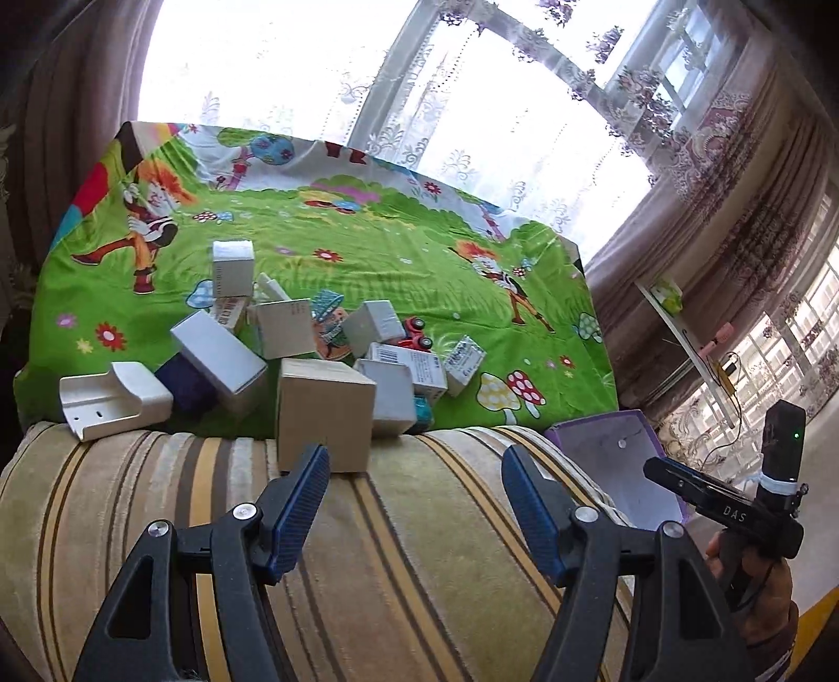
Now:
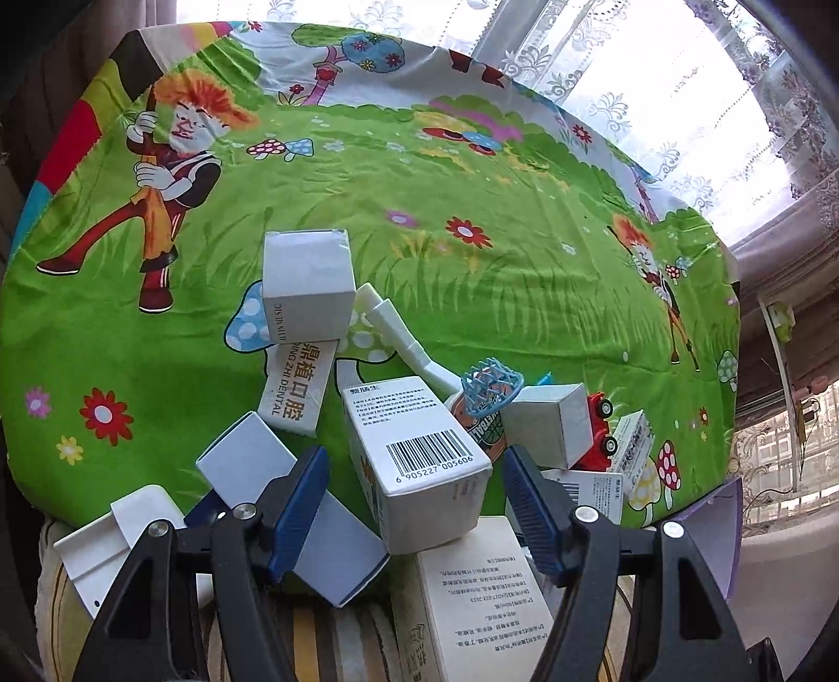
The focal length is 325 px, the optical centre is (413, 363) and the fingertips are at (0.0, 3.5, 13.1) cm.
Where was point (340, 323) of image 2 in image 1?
[249, 287]
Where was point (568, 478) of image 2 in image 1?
[385, 348]
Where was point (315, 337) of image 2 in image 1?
[236, 293]
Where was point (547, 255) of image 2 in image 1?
[386, 264]
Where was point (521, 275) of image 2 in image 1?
[363, 274]
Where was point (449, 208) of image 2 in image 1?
[316, 244]
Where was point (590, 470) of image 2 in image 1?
[404, 347]
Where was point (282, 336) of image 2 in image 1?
[219, 290]
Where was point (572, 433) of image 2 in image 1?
[380, 322]
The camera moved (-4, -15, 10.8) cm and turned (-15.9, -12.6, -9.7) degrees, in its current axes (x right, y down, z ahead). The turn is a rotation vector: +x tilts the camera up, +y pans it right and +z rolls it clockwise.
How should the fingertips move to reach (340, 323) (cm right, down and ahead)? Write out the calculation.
Same point in image 1: (249, 287)
Lens distortion: too large to triangulate
Depth by eye ≈ 15.2 cm
Right of the camera = (x - centre x) * depth / focal length = (340 - 413) * 15.2 / 325 = -3.4 cm
Down from the camera = (y - centre y) * depth / focal length = (323 - 363) * 15.2 / 325 = -1.9 cm
From the fingertips = (right, down, depth) - fingertips = (-3.4, -1.9, 15.2) - (0.0, 3.5, 13.1) = (-3.4, -5.4, 2.1) cm
Is that point where the fingertips would close? no
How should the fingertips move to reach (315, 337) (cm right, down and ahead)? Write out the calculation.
Same point in image 1: (236, 293)
Lens distortion: too large to triangulate
Depth by eye ≈ 15.7 cm
Right of the camera ≈ -4.9 cm
Down from the camera ≈ -1.3 cm
From the fingertips = (right, down, depth) - fingertips = (-4.9, -1.3, 15.7) - (0.0, 3.5, 13.1) = (-4.9, -4.8, 2.6) cm
Is that point where the fingertips would close? no
